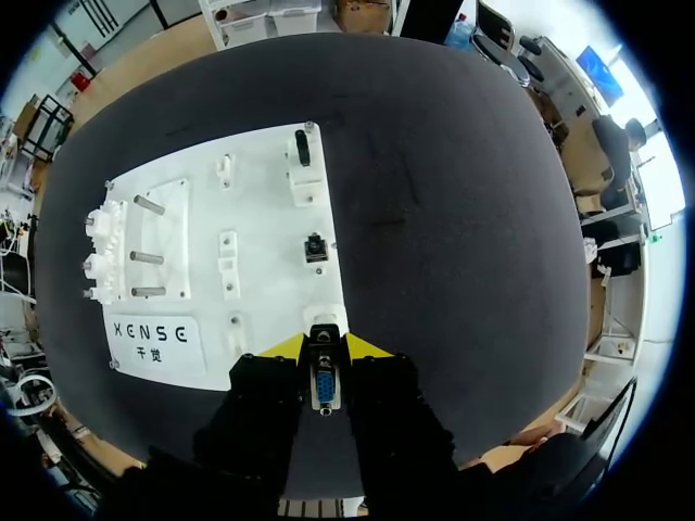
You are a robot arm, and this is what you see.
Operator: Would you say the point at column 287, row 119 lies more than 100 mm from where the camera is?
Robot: yep
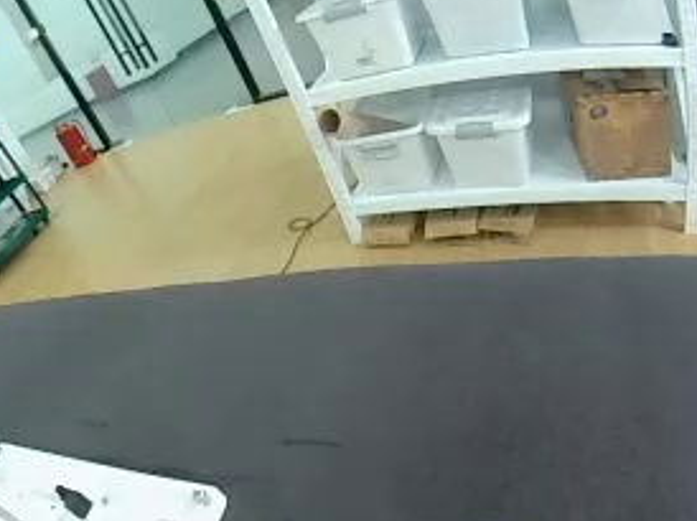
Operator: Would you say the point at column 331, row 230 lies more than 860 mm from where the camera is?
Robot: yep
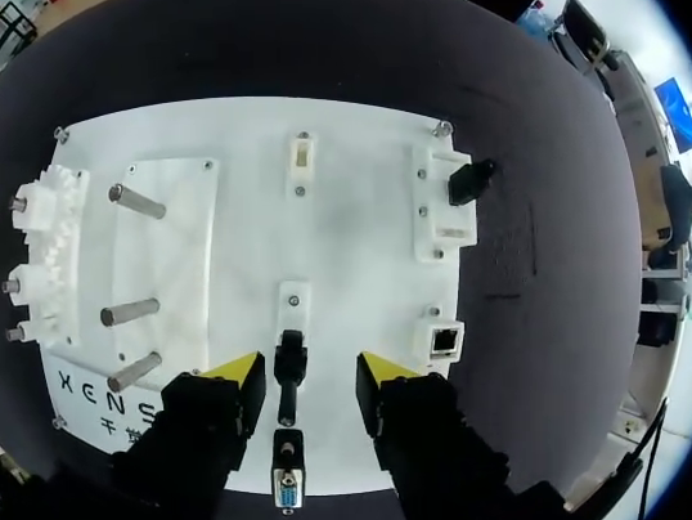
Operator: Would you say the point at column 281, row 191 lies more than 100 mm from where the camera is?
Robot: yep
